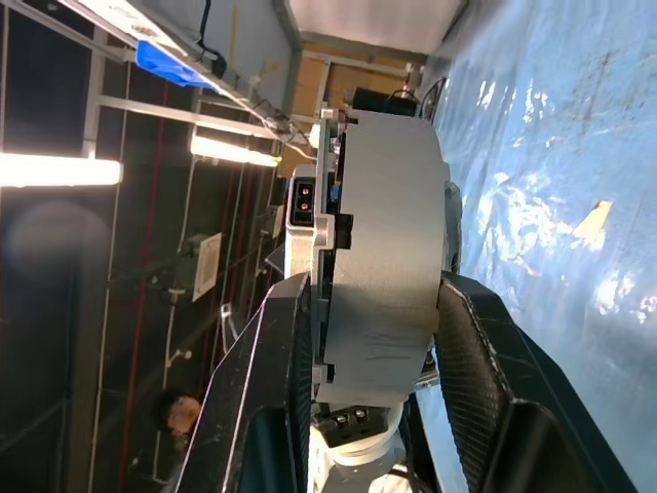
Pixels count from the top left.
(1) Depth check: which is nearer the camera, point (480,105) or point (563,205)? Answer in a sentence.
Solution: Between point (563,205) and point (480,105), the nearer to the camera turns out to be point (563,205).
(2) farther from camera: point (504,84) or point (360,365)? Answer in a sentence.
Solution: Between point (504,84) and point (360,365), the one lying at greater depth is point (504,84).
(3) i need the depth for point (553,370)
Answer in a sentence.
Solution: The camera sees point (553,370) at a depth of 6.5 cm.
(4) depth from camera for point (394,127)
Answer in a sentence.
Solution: The distance from the camera to point (394,127) comes out to 10.6 cm.
